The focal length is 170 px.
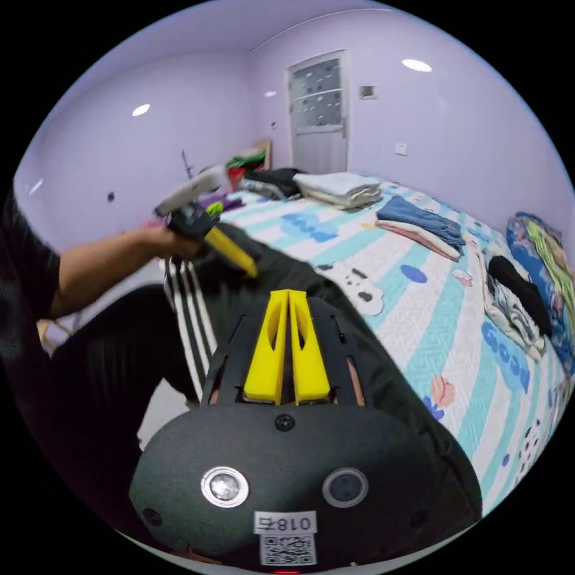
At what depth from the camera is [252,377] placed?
0.210 feet

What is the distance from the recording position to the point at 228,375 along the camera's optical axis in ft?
0.21

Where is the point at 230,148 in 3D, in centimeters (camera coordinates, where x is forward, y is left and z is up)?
(202.8, 95.1, 233.0)

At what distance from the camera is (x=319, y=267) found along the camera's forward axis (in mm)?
410

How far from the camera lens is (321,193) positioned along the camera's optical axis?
0.67m

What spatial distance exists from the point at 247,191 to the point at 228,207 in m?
0.29

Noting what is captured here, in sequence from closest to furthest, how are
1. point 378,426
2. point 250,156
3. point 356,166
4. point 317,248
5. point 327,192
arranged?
point 378,426 → point 317,248 → point 327,192 → point 356,166 → point 250,156

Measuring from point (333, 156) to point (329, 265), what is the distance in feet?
6.16

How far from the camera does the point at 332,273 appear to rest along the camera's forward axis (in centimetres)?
39.3

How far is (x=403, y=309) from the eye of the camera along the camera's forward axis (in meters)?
0.31

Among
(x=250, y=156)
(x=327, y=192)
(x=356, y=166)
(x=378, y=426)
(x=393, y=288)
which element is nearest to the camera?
(x=378, y=426)

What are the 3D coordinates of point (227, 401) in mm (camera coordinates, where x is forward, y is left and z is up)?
(55, 24, -41)

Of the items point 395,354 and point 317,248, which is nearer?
point 395,354

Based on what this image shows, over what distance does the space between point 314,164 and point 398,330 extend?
2.26 m

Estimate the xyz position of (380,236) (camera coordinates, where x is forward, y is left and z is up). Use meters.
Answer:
(0.501, -0.303, 0.192)

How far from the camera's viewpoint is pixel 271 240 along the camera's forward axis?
50.7 centimetres

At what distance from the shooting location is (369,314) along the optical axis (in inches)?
12.22

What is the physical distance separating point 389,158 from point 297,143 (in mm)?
1302

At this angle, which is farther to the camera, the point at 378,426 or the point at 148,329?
the point at 148,329

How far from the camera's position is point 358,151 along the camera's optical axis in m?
1.25

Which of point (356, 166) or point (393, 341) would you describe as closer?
point (393, 341)

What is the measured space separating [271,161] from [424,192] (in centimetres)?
221.6

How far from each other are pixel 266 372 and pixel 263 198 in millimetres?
896
